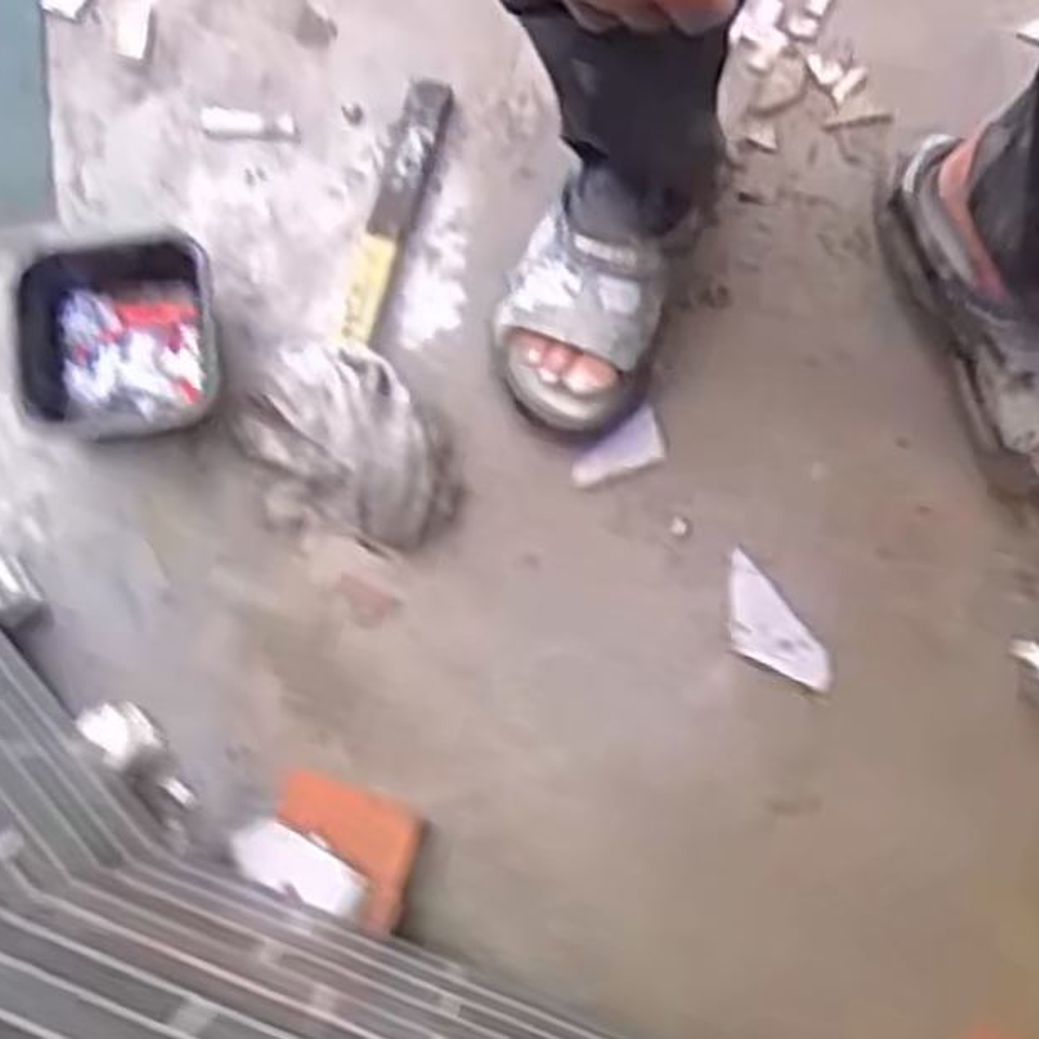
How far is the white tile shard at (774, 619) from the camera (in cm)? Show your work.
Edge pixels: (729, 558), (831, 684)
True size ≈ 13.0 cm
Size in the image = sqrt((831 - 729)^2 + (684 - 558)^2) = 162 px
Focal length ≈ 1340 px
Distance from the camera = focal length * true size / size in the image = 1340 * 13.0 / 162 = 107.5 cm
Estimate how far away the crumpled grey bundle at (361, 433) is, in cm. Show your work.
Edge pixels: (238, 445), (450, 445)
True size ≈ 17.3 cm
Size in the image = 450 - 238 = 212 px
Distance from the camera = focal length * true size / size in the image = 1340 * 17.3 / 212 = 109.3 cm
